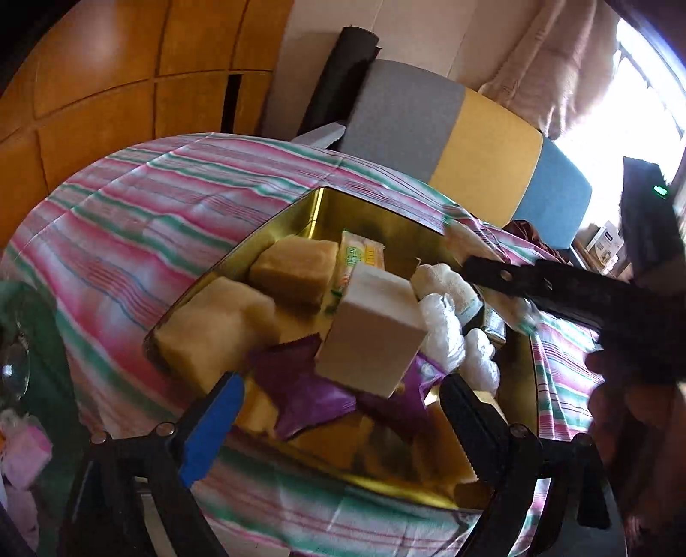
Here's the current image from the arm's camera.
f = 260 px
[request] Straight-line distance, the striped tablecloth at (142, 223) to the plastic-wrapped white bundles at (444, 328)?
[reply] Around 0.358 m.
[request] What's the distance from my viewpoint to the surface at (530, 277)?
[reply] Around 0.109 m.
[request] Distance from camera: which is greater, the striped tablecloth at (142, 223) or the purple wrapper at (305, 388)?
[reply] The striped tablecloth.
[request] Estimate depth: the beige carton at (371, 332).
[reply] Around 0.141 m.
